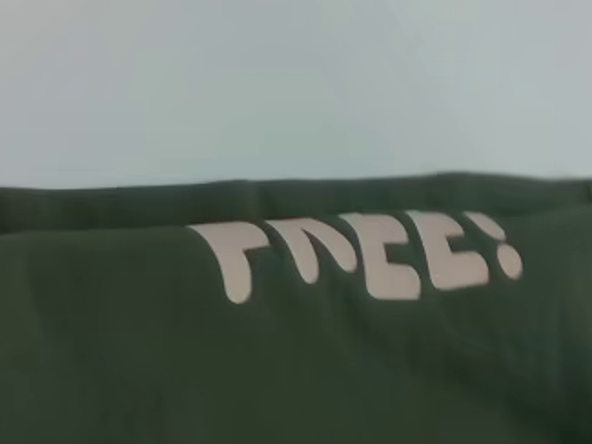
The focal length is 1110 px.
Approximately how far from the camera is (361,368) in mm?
366

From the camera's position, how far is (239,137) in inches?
14.96

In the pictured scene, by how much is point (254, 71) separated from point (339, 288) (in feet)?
0.302

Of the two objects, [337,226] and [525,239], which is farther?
[525,239]

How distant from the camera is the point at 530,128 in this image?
1.868ft

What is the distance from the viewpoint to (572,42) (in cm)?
66.6

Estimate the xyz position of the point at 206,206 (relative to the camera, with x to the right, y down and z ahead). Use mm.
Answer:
(-28, -5, 346)

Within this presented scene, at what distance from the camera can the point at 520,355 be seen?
17.68 inches

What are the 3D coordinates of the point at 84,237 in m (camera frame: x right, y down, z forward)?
(-0.053, 0.004, 0.274)

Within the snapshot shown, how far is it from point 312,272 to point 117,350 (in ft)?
0.314

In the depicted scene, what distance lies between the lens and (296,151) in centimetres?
40.2

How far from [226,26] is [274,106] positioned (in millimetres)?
33

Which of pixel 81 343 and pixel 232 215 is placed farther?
pixel 232 215

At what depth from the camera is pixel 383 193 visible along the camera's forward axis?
0.432m

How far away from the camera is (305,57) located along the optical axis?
43.7 cm

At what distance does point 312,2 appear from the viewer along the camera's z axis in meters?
0.460

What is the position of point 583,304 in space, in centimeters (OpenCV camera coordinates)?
(12.6, 3.7, 50.4)

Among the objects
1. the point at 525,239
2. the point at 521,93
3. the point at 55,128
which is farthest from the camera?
the point at 521,93

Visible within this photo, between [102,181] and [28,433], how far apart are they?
104mm

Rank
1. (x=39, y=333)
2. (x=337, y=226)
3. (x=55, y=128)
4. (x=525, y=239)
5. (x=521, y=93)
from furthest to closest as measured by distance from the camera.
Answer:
(x=521, y=93)
(x=525, y=239)
(x=337, y=226)
(x=55, y=128)
(x=39, y=333)

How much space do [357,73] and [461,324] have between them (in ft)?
0.368

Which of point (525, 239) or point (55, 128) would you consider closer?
point (55, 128)
